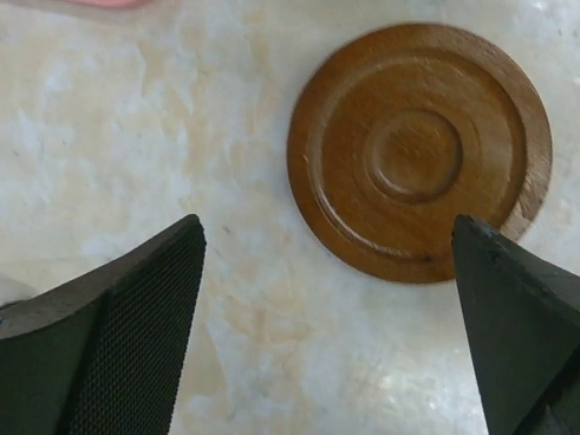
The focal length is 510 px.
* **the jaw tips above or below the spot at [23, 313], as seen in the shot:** Above.
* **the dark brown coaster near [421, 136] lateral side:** Right.
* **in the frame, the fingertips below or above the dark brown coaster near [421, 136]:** Below.
